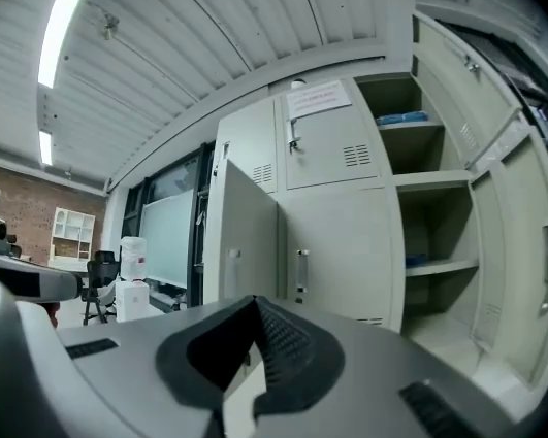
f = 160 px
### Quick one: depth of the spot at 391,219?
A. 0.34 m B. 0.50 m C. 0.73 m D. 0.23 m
A

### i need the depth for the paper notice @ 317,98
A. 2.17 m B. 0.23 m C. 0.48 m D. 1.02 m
C

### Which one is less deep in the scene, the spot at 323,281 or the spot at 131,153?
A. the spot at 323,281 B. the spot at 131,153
A

